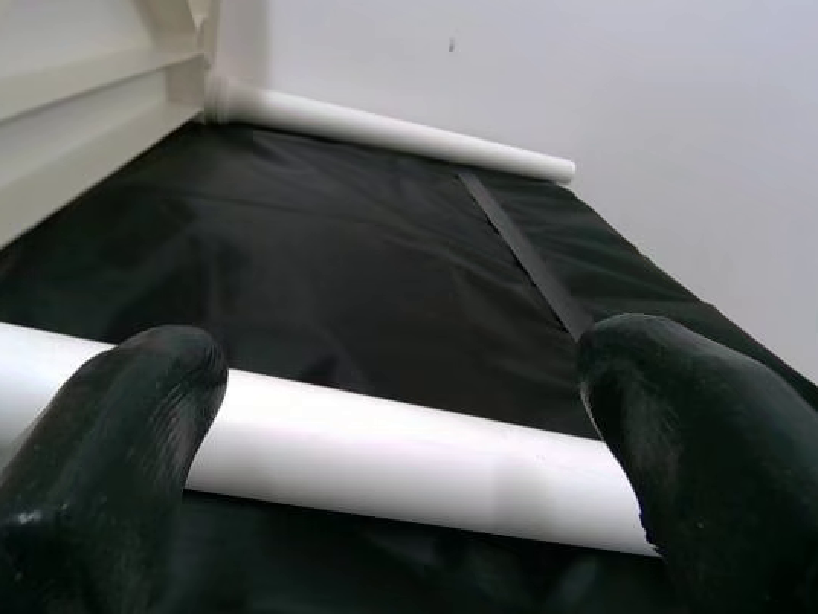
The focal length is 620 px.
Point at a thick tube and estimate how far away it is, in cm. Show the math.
Position in the image: (231, 101)
Endpoints: (206, 97), (574, 170)
Size in the image = sqrt((574 - 206)**2 + (170 - 97)**2) = 375 px
Actual size ~ 37.0 cm
Distance from the camera = focal length * actual size / size in the image = 620 * 37.0 / 375 = 61.2 cm
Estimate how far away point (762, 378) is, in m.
0.070
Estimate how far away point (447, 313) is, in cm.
29.2
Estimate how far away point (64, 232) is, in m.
0.298
